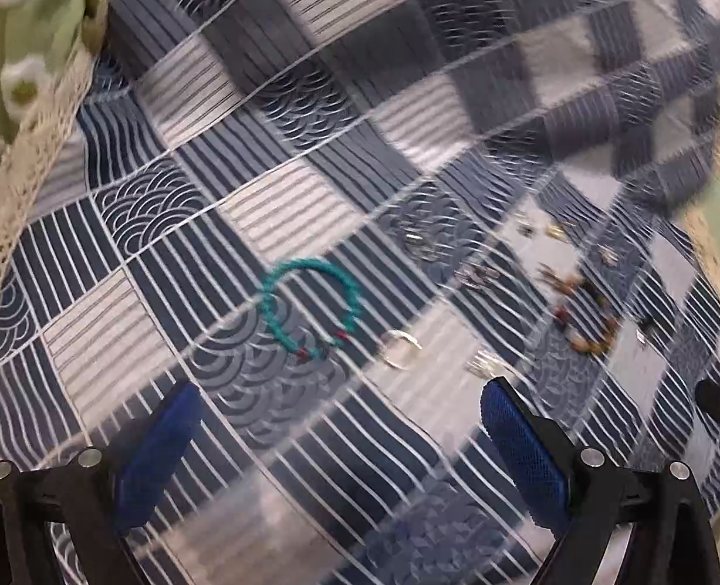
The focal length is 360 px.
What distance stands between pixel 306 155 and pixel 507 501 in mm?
279

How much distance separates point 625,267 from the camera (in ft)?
0.95

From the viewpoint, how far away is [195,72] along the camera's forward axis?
22.4 cm

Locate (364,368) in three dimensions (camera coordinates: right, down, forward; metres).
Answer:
(0.003, 0.043, 0.203)

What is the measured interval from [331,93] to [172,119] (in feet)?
0.44

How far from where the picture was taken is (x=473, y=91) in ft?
0.87

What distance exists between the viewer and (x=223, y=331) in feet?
0.63

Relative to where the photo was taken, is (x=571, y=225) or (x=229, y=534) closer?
(x=229, y=534)

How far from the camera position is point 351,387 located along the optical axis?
19.6cm

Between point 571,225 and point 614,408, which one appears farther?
point 571,225

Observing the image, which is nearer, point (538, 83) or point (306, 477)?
point (306, 477)

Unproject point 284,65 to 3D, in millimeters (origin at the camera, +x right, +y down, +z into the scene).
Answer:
(-55, -173, 232)

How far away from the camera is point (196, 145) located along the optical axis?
9.61 inches

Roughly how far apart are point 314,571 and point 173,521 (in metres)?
0.08

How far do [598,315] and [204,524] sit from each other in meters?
0.32

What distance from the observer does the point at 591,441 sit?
0.21 metres

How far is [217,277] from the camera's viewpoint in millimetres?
205

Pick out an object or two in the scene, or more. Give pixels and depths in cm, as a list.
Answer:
- blue-and-white patchwork cloth [232,197]: 23.1 cm
